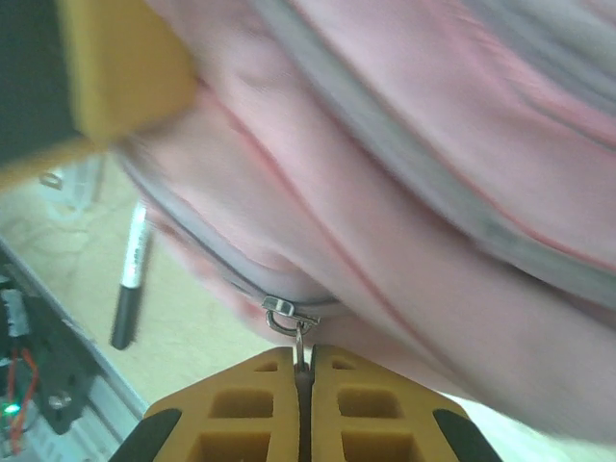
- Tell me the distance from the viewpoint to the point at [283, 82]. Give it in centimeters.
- Approx. 9.9 cm
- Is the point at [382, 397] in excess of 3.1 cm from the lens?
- Yep
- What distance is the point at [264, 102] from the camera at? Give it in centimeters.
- Approx. 9.9 cm
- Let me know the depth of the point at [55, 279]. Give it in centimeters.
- Approx. 27.2 cm
